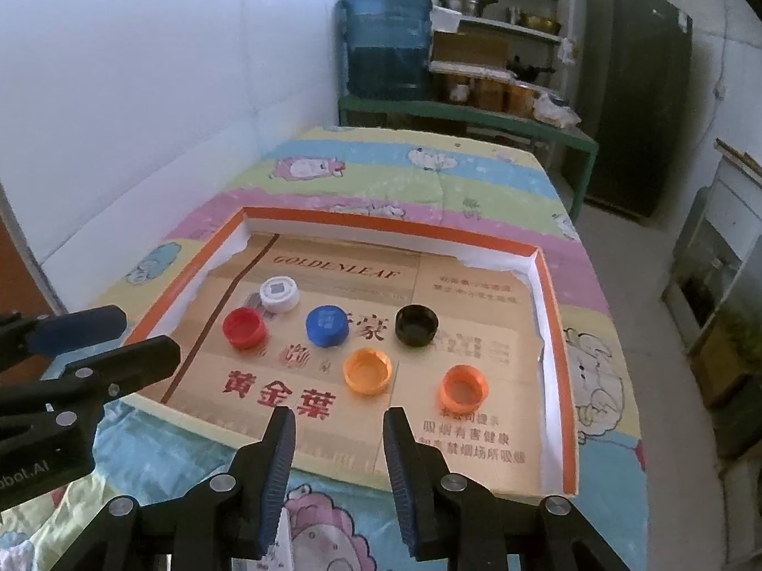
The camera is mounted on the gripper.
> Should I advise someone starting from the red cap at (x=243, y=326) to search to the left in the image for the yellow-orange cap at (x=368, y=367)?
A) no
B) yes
A
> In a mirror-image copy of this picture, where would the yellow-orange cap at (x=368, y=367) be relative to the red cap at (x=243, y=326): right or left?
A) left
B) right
A
